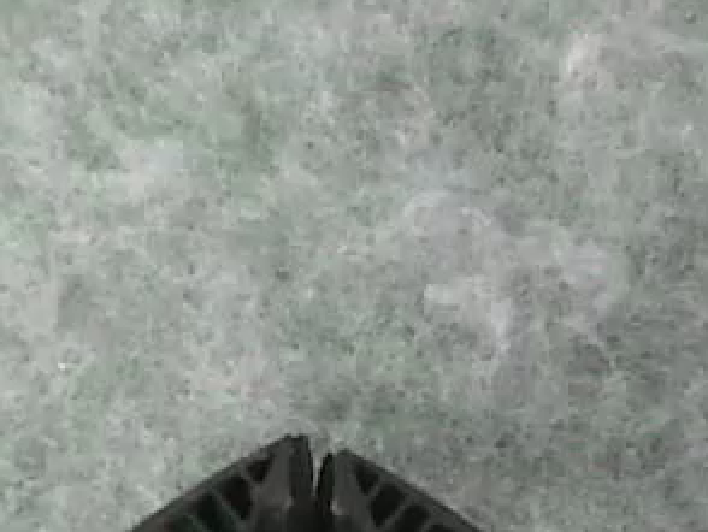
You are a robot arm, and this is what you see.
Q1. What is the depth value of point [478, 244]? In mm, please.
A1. 142mm.

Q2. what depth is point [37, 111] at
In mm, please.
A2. 138mm.

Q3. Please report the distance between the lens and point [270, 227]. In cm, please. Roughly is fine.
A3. 14cm.

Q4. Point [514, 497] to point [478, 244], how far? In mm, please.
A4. 33mm.

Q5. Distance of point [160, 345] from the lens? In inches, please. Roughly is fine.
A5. 5in.

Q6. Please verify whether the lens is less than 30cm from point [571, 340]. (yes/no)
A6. Yes.

